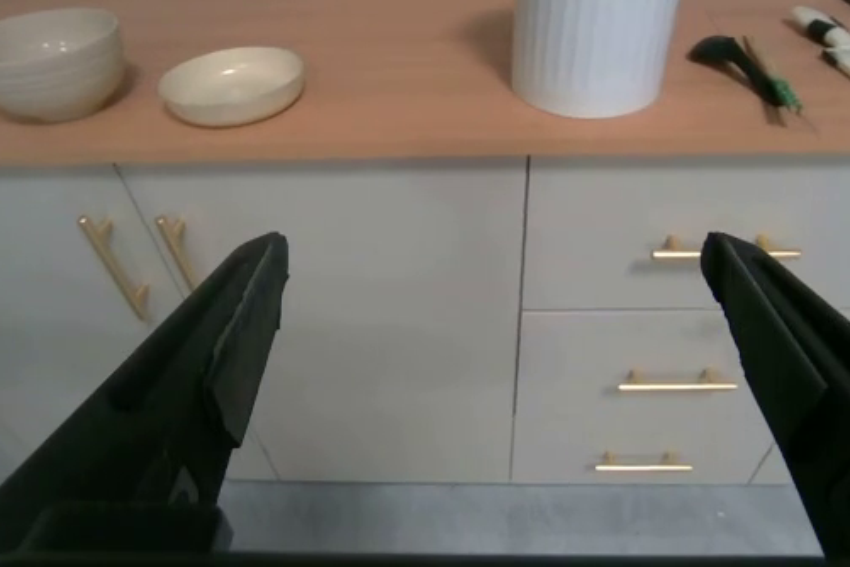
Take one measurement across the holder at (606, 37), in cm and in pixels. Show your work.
True size ≈ 14.1 cm
Edge pixels: (513, 37), (671, 37)
Apparent size = 671 − 513 = 158 px
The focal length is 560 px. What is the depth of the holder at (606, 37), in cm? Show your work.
Distance from the camera = focal length × true size ÷ apparent size = 560 × 14.1 ÷ 158 = 50.0 cm
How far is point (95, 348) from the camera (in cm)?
75.7
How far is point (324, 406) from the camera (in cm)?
86.1
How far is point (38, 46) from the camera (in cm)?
57.8
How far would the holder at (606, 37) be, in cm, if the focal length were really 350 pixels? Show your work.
Distance from the camera = focal length × true size ÷ apparent size = 350 × 14.1 ÷ 158 = 31.2 cm
